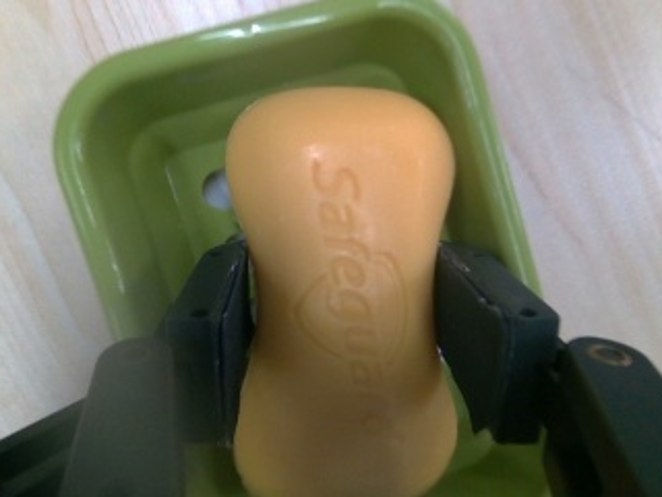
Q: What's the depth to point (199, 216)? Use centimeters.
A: 11.9cm
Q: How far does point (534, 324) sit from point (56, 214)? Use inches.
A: 4.6in
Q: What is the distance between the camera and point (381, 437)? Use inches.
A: 3.4in
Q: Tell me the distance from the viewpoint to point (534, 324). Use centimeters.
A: 7.1cm
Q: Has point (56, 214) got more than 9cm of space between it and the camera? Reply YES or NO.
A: YES
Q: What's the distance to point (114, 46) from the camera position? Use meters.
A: 0.118m
